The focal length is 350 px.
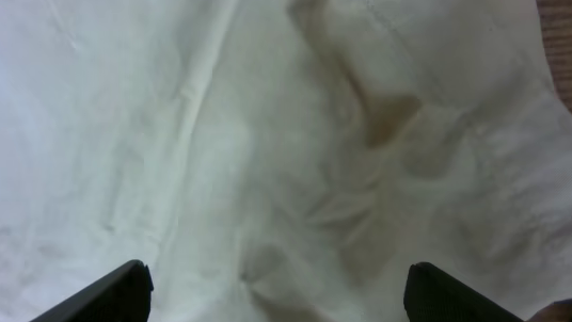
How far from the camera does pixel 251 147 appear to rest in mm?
168

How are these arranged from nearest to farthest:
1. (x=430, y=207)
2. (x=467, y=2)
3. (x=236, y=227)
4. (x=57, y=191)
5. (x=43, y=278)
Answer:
1. (x=467, y=2)
2. (x=430, y=207)
3. (x=236, y=227)
4. (x=57, y=191)
5. (x=43, y=278)

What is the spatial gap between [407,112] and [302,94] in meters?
0.045

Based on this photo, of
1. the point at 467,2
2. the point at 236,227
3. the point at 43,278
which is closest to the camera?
the point at 467,2

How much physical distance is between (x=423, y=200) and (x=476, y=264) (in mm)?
36

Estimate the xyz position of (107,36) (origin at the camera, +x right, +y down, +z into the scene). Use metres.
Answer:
(-0.092, -0.064, 0.173)

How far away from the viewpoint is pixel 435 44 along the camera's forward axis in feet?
0.444

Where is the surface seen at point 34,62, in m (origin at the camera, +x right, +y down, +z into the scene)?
(-0.143, -0.056, 0.190)

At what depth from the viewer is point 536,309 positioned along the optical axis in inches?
5.84

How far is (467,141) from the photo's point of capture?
14.1cm

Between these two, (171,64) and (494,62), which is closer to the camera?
(494,62)

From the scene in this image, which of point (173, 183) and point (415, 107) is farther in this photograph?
point (173, 183)

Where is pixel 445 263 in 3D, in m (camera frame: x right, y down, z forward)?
(0.071, 0.046, 0.156)

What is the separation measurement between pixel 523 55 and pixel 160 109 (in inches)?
6.32

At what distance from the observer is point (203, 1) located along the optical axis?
6.07 inches

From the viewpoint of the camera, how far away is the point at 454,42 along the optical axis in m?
0.134

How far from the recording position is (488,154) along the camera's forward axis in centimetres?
14.0

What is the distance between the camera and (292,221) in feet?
0.561

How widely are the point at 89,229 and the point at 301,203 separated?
0.447 feet

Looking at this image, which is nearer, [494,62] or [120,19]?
[494,62]

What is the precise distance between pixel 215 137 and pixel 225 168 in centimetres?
1.7

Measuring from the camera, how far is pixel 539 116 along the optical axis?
13.3 centimetres

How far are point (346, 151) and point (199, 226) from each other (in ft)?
0.291
